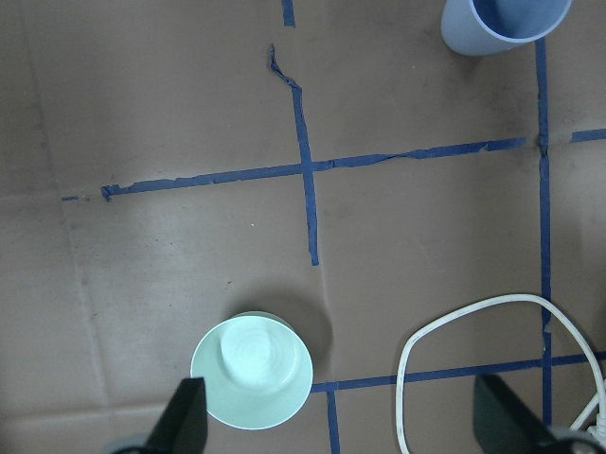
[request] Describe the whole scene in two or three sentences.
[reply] Strips of blue tape form a rough grid on a brownish-grey surface. A pale mint-green bowl sits towards the bottom left, a light blue cup is cut off by the top edge at the right, and a white cable curves across the bottom right. Dark, blurry gripper parts show along the bottom edge.
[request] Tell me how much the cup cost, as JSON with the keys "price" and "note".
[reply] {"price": null, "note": "The photo doesn't show what the cup cost, so I can't tell."}
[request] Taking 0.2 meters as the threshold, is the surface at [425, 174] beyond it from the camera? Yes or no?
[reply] yes
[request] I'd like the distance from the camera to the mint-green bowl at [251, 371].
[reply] around 0.470 meters
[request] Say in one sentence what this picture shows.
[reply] A view from above of a brownish-grey surface marked with blue tape lines, with a pale green bowl, a blue cup and a white cable on it.
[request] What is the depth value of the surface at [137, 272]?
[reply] around 0.456 meters
